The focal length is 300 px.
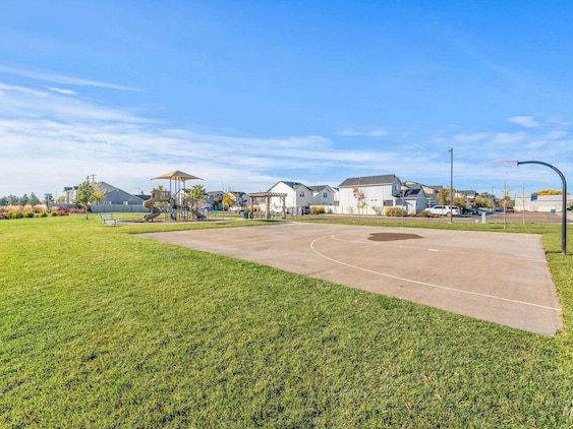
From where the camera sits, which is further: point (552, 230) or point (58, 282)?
point (552, 230)

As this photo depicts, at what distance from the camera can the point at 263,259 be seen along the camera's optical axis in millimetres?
9337

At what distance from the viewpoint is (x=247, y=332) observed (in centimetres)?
433

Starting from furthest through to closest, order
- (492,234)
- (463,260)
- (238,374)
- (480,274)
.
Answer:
(492,234) > (463,260) > (480,274) > (238,374)

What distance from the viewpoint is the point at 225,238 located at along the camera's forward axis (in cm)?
1493

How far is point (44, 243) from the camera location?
1103cm

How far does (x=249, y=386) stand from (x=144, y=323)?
2.31 metres

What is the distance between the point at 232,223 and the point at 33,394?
73.6 feet

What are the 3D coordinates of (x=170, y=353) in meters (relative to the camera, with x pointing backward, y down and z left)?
(-3.81, 1.76, 1.47)

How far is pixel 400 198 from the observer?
5221 centimetres

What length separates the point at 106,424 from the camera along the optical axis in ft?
8.93

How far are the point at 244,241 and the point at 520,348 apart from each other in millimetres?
11097

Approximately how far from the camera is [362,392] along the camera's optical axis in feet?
10.1

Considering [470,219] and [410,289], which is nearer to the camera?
[410,289]

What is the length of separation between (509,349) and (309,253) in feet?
23.3

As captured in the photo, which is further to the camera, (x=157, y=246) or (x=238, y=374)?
(x=157, y=246)

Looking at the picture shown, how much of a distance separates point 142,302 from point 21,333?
5.44 feet

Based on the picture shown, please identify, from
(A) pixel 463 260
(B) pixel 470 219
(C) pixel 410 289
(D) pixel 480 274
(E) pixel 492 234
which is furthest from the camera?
(B) pixel 470 219

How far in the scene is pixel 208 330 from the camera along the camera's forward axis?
173 inches

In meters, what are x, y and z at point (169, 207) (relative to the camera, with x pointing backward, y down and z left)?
(-30.36, -0.65, 11.79)

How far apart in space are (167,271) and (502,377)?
6.57m

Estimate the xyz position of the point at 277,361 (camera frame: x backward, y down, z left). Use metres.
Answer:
(-3.62, 1.76, 0.11)

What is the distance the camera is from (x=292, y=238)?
1515 cm
